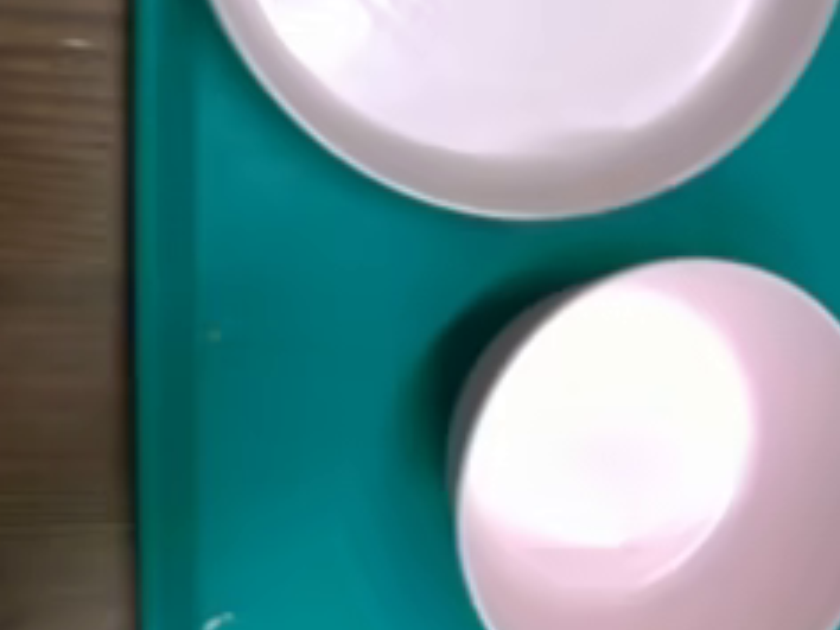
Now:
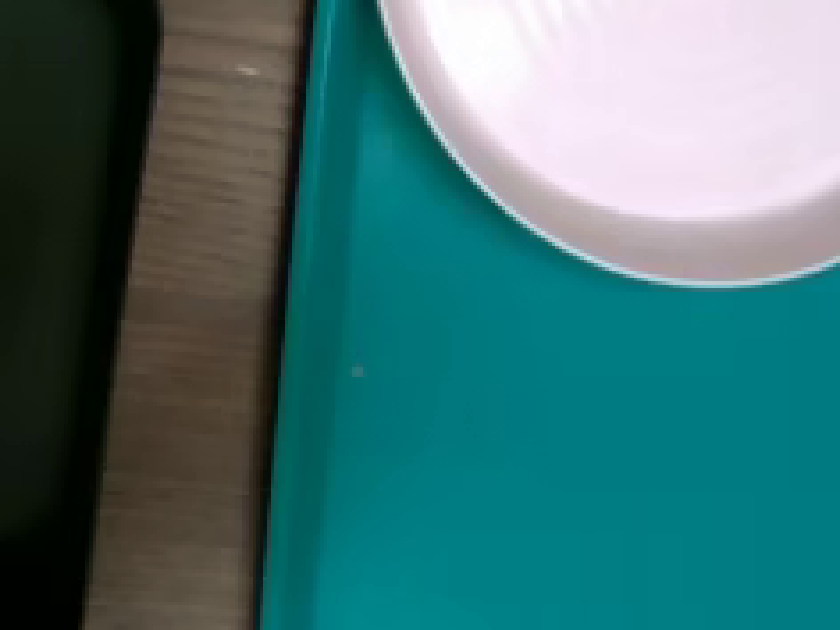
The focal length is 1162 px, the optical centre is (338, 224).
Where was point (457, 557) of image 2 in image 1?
[335, 510]
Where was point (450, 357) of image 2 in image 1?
[309, 314]
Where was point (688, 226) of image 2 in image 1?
[532, 162]
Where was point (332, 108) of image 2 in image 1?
[163, 77]
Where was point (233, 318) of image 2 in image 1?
[86, 295]
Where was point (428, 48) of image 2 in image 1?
[256, 12]
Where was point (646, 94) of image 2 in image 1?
[478, 35]
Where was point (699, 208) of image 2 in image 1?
[541, 144]
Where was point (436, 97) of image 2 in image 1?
[268, 60]
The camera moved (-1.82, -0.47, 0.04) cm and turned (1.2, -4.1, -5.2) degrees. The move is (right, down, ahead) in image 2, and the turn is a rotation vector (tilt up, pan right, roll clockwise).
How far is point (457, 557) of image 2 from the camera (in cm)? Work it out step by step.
Match in image 1: (335, 510)
Lens distortion: small
Corrected for the turn = (335, 510) rotated by (-1.2, 4.1, 5.2) degrees = (391, 539)
Shift in x = 391 − 457 = -66 px
Pixels from centre = 391 − 338 = 53 px
Depth = (focal length × move right − pixels from centre × move ahead) ÷ shift = (1162 × (-1.82) − 53 × 0.04) ÷ (-66) = (-2114.84 − 2.12) ÷ (-66) = -2116.96 ÷ (-66) = 32.1 cm
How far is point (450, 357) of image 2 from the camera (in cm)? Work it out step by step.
Match in image 1: (309, 314)
Lens distortion: small
Corrected for the turn = (309, 314) rotated by (-1.2, 4.1, 5.2) degrees = (383, 339)
Shift in x = 383 − 450 = -67 px
Pixels from centre = 383 − 338 = 45 px
Depth = (focal length × move right − pixels from centre × move ahead) ÷ shift = (1162 × (-1.82) − 45 × 0.04) ÷ (-67) = (-2114.84 − 1.8) ÷ (-67) = -2116.64 ÷ (-67) = 31.6 cm
